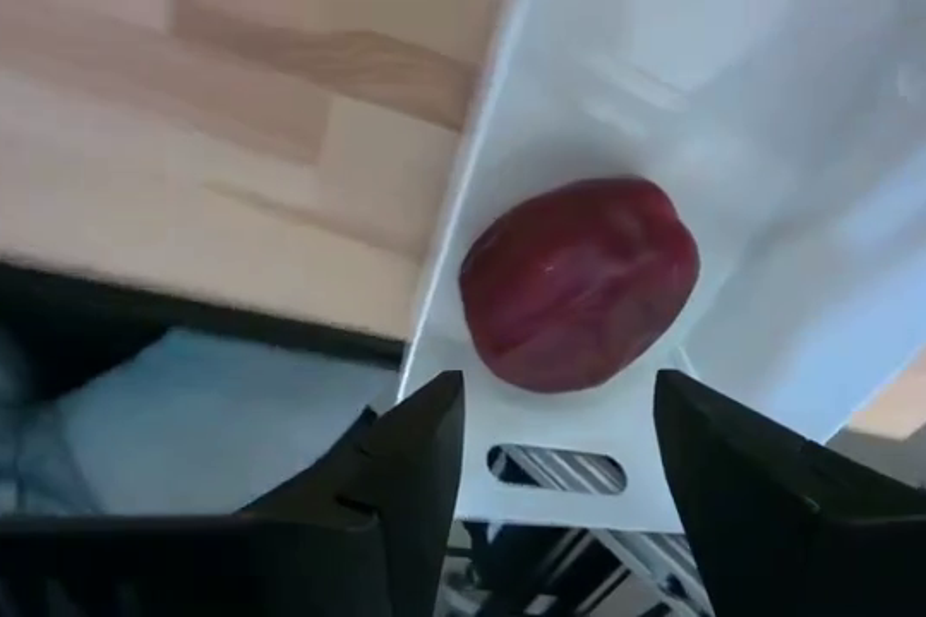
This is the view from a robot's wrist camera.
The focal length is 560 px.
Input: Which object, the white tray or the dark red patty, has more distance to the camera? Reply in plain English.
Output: Between the white tray and the dark red patty, the more distant from the lens is the white tray.
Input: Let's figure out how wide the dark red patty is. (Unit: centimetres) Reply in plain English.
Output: From the image, the width of the dark red patty is estimated at 7.9 cm.
